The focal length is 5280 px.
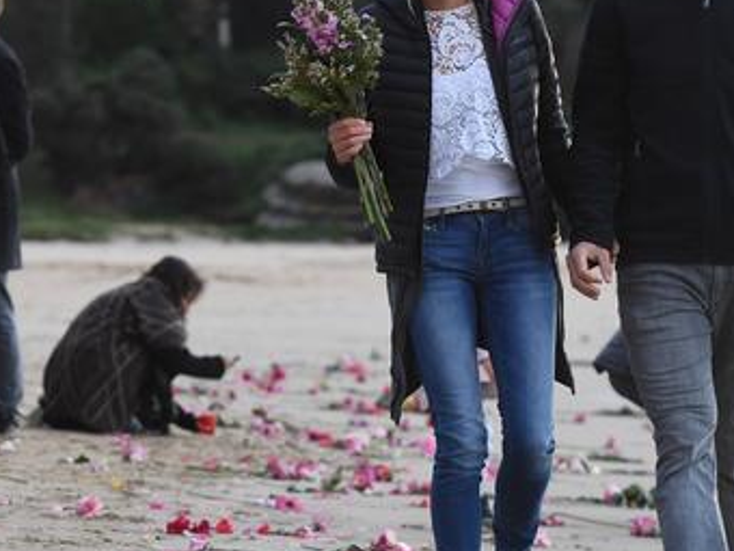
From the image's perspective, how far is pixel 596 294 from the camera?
12020mm

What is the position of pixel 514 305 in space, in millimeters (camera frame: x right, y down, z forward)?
(339, 69, 12112)

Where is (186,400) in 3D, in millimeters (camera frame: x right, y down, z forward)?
(-923, 641, 27005)

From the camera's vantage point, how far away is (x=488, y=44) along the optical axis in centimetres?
1211

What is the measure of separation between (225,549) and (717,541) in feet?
12.1

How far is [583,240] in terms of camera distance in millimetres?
11943

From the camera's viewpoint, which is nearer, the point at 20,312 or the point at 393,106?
the point at 393,106

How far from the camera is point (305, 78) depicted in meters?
12.0

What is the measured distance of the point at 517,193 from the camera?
1213 centimetres

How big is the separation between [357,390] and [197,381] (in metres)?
1.52

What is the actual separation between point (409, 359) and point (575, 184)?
0.57 meters

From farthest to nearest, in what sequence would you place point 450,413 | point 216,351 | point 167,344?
point 216,351 → point 167,344 → point 450,413

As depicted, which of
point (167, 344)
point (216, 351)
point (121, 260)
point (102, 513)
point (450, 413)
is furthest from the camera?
point (121, 260)

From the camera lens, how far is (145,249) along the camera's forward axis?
7517 centimetres

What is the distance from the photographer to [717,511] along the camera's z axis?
1201cm

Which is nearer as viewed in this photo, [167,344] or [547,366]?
[547,366]

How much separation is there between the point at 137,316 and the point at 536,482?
10333 mm

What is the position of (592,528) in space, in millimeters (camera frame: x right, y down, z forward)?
(770, 862, 18014)

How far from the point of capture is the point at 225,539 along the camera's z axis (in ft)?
52.5

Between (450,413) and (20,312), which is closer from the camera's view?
(450,413)

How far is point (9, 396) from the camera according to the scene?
2163 cm

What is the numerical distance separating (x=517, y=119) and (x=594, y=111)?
0.18 metres

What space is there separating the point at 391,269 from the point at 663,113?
74cm
